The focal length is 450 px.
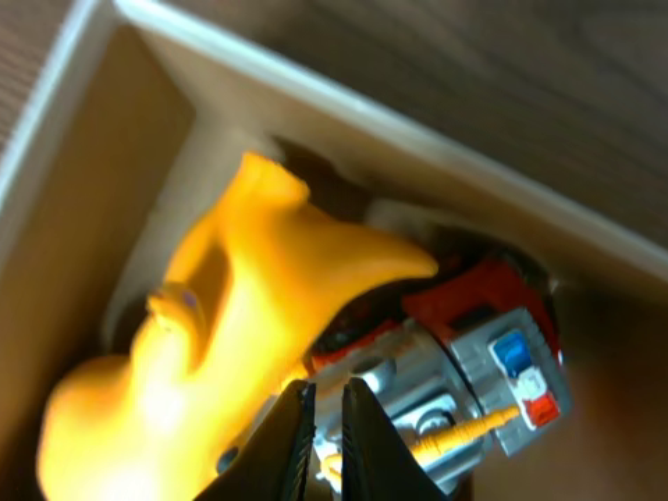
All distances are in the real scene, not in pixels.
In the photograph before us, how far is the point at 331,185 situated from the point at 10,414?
5.84 inches

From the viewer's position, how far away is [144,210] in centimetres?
18.6

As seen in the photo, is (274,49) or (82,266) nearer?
(82,266)

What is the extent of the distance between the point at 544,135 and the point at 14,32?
0.789ft

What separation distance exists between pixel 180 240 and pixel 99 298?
0.040 meters

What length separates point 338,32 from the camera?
201 mm

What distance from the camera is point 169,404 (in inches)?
5.22

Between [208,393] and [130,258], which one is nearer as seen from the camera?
[208,393]

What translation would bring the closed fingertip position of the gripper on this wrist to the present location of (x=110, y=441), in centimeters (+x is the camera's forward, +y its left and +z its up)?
(4.4, 6.8, -2.5)

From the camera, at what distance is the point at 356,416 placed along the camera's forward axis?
0.078m

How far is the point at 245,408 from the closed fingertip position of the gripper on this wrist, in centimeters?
5.0

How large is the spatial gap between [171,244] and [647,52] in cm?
24.0

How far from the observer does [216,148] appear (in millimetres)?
194

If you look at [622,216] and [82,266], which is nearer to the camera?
[82,266]

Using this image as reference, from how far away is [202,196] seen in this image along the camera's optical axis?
7.68 inches

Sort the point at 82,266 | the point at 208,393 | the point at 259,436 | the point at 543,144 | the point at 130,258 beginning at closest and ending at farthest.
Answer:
the point at 259,436 → the point at 208,393 → the point at 82,266 → the point at 130,258 → the point at 543,144

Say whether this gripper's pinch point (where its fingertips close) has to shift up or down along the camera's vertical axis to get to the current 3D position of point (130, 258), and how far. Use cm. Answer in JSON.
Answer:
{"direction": "up", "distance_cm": 3.1}

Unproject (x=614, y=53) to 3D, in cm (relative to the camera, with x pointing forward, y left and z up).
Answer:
(21.5, -13.3, 9.4)

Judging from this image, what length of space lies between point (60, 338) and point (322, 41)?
162 mm

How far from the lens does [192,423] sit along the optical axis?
0.132 meters

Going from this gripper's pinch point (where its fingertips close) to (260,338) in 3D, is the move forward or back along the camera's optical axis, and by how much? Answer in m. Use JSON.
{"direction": "forward", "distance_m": 0.040}

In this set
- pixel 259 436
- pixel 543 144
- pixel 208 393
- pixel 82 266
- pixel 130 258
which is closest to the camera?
pixel 259 436

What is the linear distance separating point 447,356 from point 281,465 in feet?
0.290

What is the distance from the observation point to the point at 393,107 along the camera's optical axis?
8.04 inches

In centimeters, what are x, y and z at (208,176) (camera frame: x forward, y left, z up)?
(19.5, 5.5, 3.2)

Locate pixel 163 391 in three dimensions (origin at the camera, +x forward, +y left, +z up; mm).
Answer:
(132, 50, -42)

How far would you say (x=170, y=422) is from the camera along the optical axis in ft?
0.436
